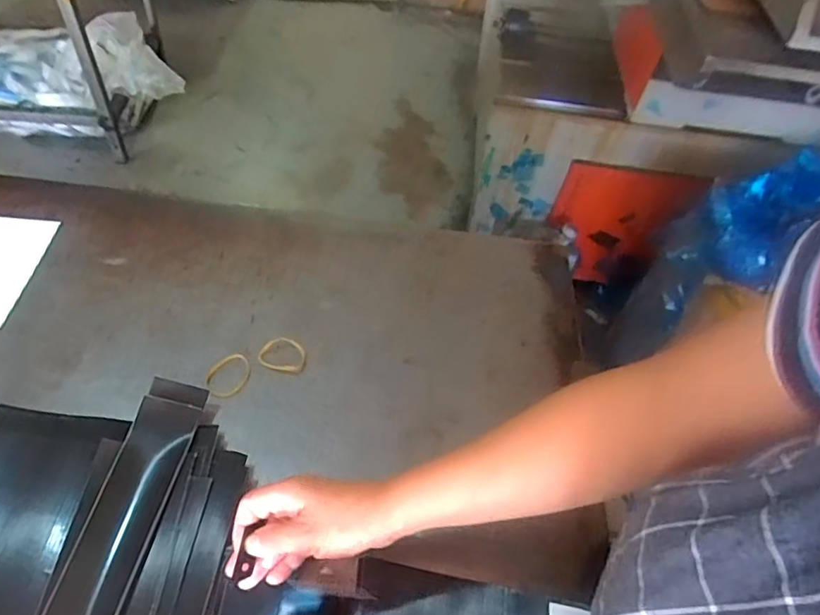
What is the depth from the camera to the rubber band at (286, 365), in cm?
61.1
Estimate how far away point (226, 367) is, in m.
0.587
